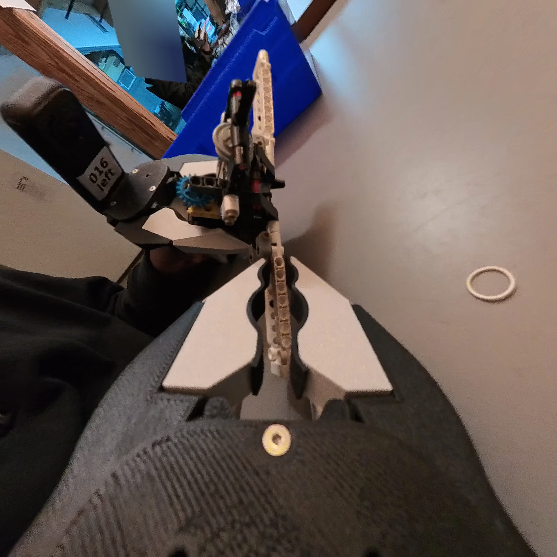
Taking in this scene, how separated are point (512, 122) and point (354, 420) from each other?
7.22 inches

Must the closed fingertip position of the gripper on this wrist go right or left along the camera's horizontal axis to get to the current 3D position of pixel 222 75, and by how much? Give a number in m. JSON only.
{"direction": "left", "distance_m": 0.068}

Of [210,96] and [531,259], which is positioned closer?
[531,259]

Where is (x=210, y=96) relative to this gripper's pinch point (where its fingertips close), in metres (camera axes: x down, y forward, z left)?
(-0.223, 0.153, 0.089)

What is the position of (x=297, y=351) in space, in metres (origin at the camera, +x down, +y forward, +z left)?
(0.023, 0.075, -0.006)

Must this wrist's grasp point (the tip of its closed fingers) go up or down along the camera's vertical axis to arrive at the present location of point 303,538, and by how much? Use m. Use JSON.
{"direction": "down", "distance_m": 0.057}

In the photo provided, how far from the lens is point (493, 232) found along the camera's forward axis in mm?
116

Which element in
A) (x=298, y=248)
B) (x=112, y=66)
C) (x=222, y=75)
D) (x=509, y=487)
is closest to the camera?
(x=509, y=487)

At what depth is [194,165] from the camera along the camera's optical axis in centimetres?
21.7

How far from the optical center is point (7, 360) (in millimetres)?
228

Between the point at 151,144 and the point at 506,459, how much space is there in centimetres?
194.7

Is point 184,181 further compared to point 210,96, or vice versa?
point 210,96

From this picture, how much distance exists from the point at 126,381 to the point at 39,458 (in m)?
0.22

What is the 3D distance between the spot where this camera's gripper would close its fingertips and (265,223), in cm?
2.3

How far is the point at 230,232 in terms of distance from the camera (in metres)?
0.17

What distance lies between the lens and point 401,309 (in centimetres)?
13.1

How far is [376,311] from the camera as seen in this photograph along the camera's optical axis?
140 mm

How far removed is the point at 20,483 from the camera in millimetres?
171

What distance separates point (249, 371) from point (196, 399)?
0.051 feet

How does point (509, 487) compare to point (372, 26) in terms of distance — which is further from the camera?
point (372, 26)

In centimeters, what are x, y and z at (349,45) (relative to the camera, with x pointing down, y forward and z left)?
(-31.9, 32.0, -9.7)

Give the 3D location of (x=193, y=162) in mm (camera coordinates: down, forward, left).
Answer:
(-109, 219, 80)

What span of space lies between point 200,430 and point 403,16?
40.9 cm

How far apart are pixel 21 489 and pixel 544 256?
34.7 centimetres

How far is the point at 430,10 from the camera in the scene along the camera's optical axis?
22.9 cm

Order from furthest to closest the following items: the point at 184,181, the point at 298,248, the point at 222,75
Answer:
the point at 222,75 > the point at 298,248 > the point at 184,181

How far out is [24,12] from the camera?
111.3 centimetres
